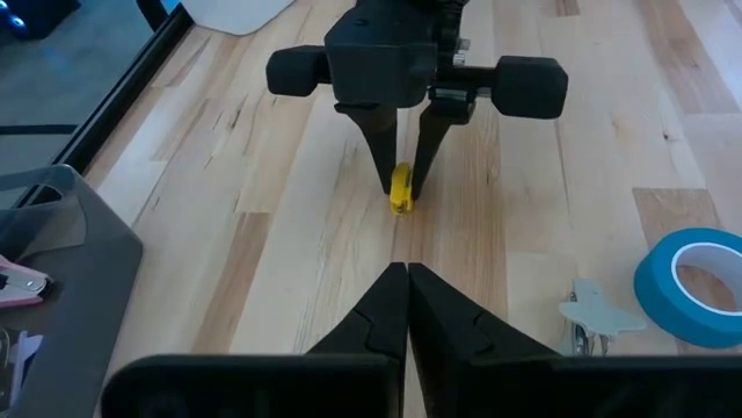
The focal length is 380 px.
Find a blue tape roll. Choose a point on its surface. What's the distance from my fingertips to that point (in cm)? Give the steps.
Where the fingertips would meet: pixel (408, 278), depth ≈ 11.0 cm
Blue tape roll: pixel (704, 249), depth ≈ 21.1 cm
Forward = object depth - fingertip depth = 21.1 - 11.0 = 10.1 cm
Right of the fingertips ≈ 17.8 cm
Down from the fingertips ≈ 0.2 cm
Distance = √(forward² + right² + down²) = √(10.1² + 17.8² + 0.2²) = 20.5 cm
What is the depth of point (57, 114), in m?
2.042
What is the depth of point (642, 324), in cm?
17.9
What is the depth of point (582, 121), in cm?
30.7
